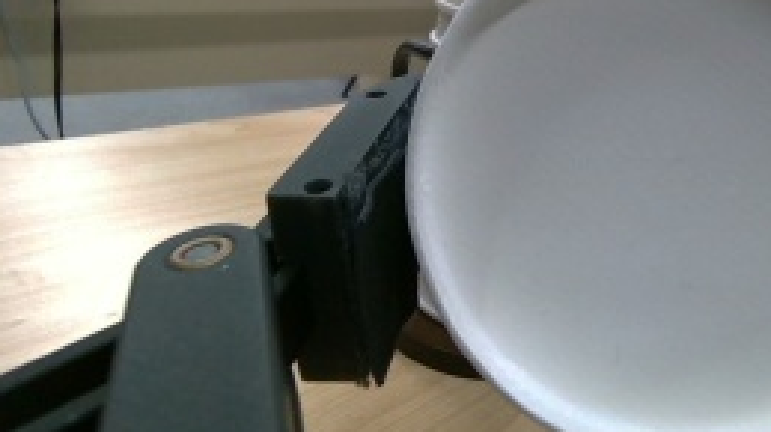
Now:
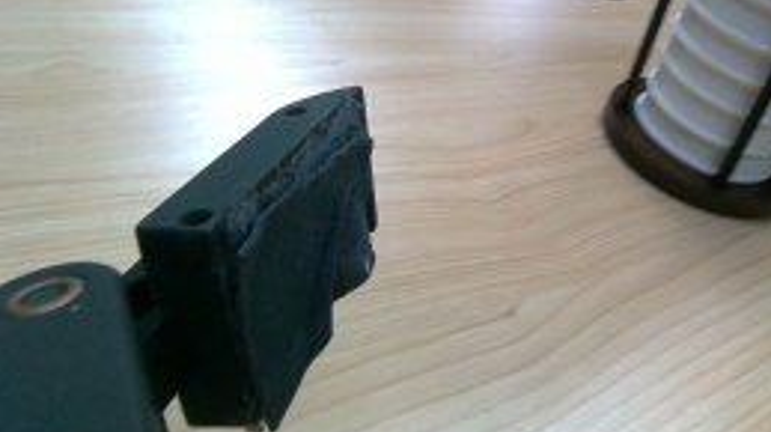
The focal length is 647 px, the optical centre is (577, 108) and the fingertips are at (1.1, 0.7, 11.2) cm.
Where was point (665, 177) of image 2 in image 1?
[437, 355]
